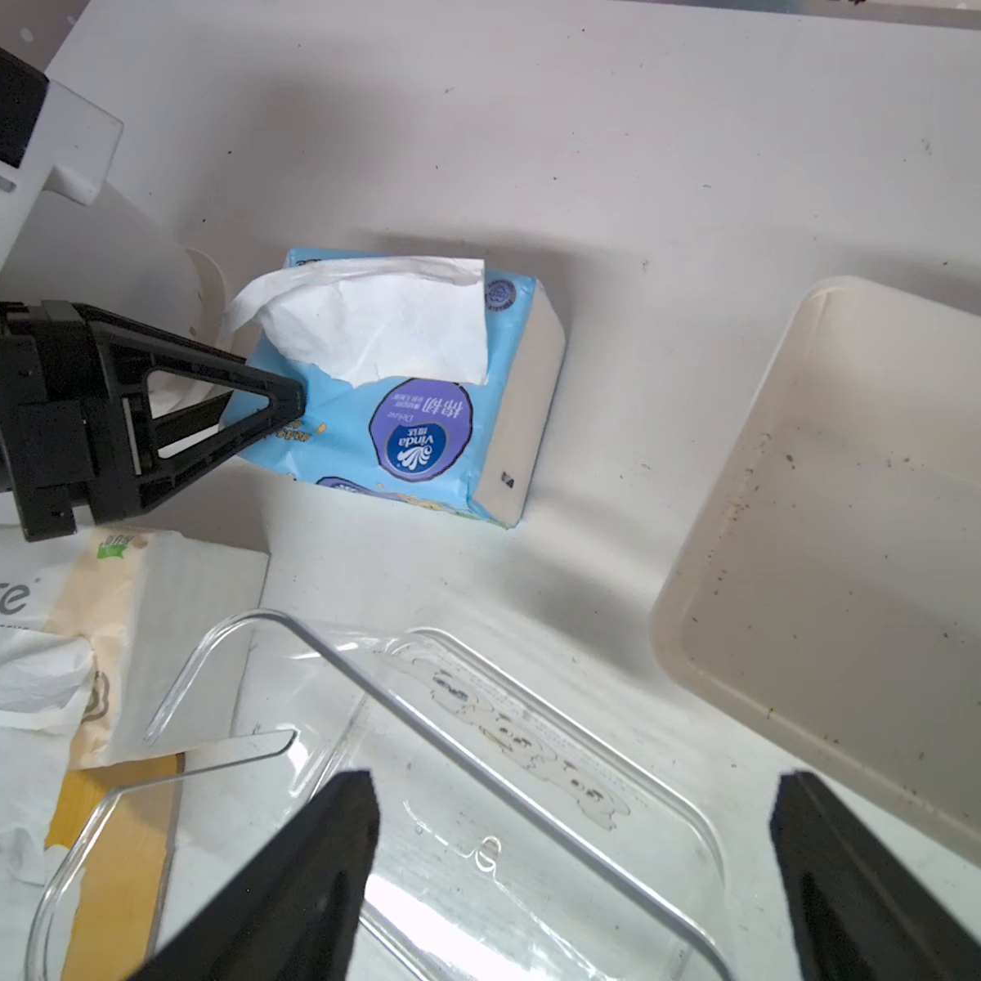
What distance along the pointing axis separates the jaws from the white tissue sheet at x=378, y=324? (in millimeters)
171 millimeters
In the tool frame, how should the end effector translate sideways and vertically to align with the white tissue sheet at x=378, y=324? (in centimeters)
left by 8.2 centimeters; up by 4.1 centimeters
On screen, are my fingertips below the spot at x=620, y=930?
no
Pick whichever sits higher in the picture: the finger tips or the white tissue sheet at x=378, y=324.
the white tissue sheet at x=378, y=324
